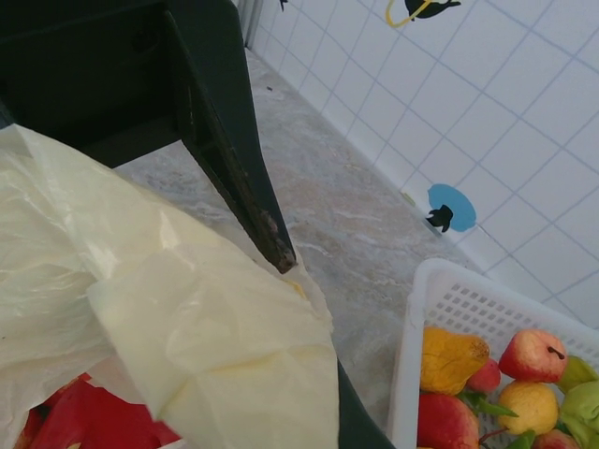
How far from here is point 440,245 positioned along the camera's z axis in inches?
21.92

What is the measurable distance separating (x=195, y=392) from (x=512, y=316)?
403 mm

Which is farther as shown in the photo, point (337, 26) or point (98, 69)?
point (337, 26)

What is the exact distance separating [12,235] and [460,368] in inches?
14.08

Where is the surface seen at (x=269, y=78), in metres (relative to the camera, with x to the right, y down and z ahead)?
(-0.067, -0.288, 0.716)

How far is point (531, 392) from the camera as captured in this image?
355 millimetres

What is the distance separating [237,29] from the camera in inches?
4.06

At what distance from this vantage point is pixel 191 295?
0.210 ft

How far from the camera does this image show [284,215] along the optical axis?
485 millimetres

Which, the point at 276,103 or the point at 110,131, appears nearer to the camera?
the point at 110,131

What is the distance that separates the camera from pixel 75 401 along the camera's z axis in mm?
248

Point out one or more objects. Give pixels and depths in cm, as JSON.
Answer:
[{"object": "bag", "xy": [216, 347], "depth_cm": 5.8}]

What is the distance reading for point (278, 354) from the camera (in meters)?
0.060

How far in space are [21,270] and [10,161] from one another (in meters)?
0.024

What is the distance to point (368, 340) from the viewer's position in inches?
15.84

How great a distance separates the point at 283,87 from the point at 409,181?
30.7cm

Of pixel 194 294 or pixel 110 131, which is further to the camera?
pixel 110 131

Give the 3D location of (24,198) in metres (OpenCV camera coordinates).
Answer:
(-0.059, -0.006, 0.077)
